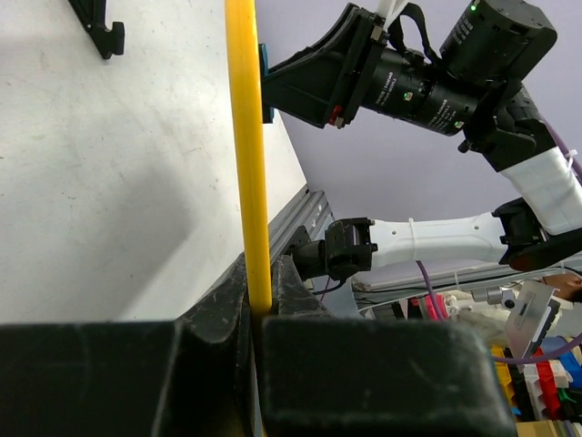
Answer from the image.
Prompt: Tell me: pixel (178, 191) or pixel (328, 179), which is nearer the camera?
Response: pixel (178, 191)

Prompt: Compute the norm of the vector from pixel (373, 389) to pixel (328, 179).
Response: ~838 millimetres

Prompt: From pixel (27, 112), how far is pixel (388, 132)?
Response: ~659 millimetres

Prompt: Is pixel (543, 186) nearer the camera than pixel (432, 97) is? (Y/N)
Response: N

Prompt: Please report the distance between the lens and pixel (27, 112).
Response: ~285 millimetres

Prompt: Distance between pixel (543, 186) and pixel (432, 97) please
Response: ~200 millimetres

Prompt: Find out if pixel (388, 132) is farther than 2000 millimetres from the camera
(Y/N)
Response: N

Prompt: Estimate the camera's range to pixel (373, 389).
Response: ~31 millimetres

